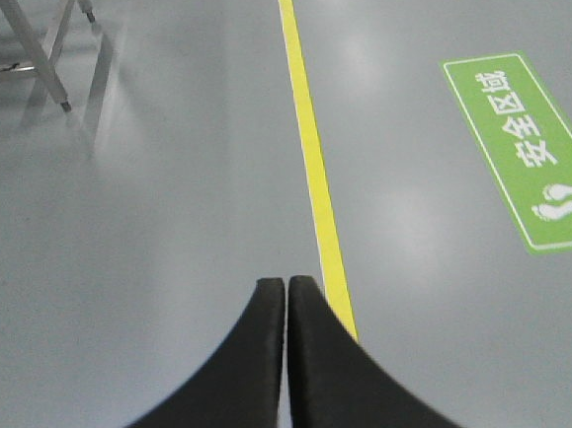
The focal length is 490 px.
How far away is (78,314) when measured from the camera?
3.834 ft

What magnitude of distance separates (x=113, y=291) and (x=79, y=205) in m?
0.307

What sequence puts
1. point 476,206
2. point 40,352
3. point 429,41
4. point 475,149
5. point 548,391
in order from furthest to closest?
point 429,41
point 475,149
point 476,206
point 40,352
point 548,391

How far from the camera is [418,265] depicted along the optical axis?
1.191 meters

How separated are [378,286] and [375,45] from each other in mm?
943

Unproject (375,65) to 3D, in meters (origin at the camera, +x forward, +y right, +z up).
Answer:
(1.641, 0.306, 0.507)

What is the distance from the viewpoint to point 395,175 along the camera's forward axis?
4.460 feet

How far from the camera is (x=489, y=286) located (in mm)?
1148

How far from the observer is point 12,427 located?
3.404 feet

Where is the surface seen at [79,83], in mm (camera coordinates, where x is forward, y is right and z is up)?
(1710, -728, 463)

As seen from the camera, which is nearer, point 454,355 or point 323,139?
point 454,355

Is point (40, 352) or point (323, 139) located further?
point (323, 139)

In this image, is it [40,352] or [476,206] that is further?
[476,206]

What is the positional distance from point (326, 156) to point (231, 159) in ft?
0.913

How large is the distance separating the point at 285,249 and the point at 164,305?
1.044 ft

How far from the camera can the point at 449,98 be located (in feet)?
4.997

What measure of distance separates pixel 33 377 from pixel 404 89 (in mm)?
1292

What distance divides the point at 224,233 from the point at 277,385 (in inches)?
47.06

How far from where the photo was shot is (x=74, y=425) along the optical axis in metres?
1.030

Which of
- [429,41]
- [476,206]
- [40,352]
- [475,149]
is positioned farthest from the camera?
[429,41]

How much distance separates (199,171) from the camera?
141.2 centimetres

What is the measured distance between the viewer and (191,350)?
1.105 m

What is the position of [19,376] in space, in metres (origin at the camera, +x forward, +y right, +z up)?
(1.093, -0.583, -0.355)
